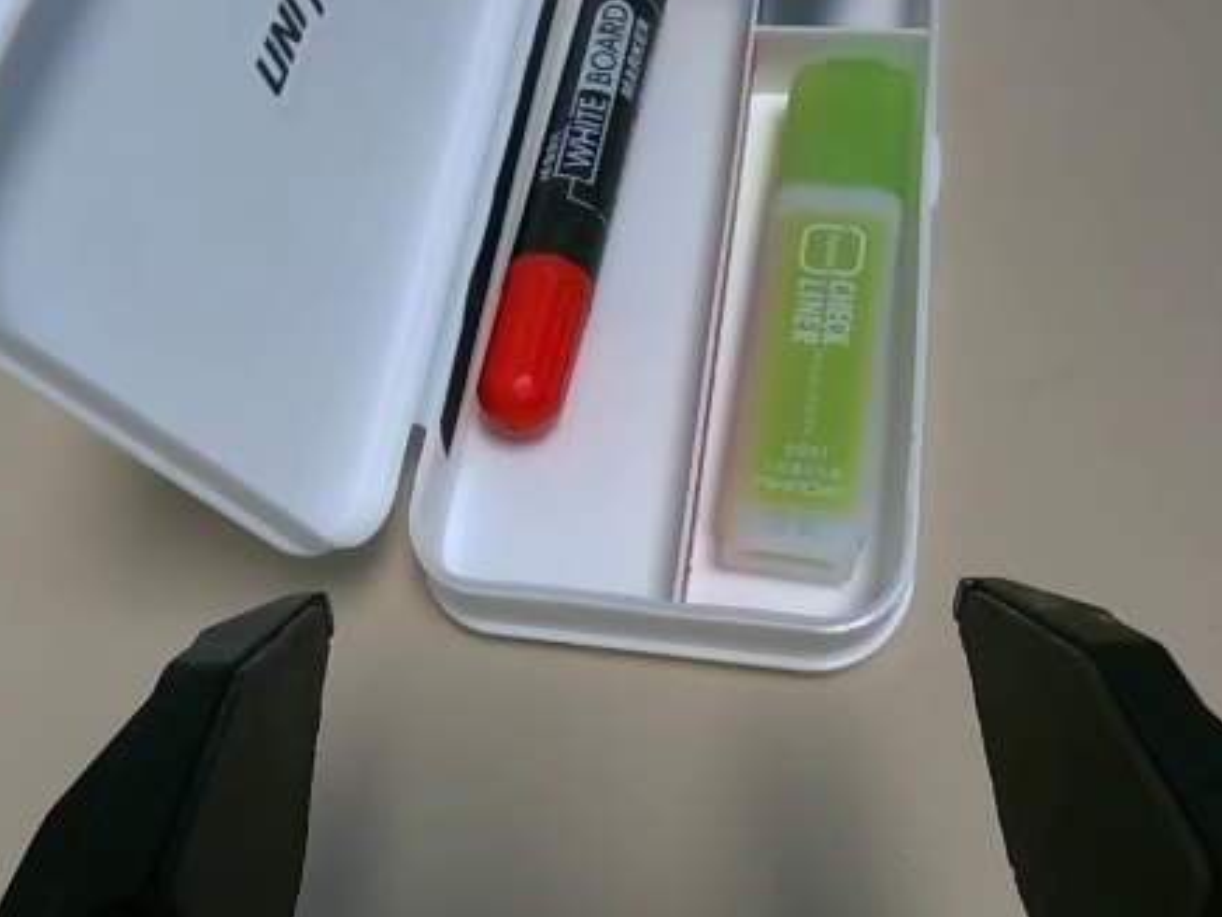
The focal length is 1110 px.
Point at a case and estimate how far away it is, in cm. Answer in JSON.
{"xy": [217, 172], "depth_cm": 17.9}
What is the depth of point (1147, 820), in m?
0.085
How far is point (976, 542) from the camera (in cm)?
19.3
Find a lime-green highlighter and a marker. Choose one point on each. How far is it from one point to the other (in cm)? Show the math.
Lime-green highlighter: at (797, 489), depth ~ 19.2 cm
Marker: at (561, 245), depth ~ 21.3 cm
Gap across the image ~ 6.4 cm
Depth gap = 21.3 - 19.2 = 2.1 cm
Straight-line distance = sqrt(gap across the image**2 + depth gap**2) = sqrt(6.4**2 + 2.1**2) = 6.7 cm
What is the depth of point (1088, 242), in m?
0.218
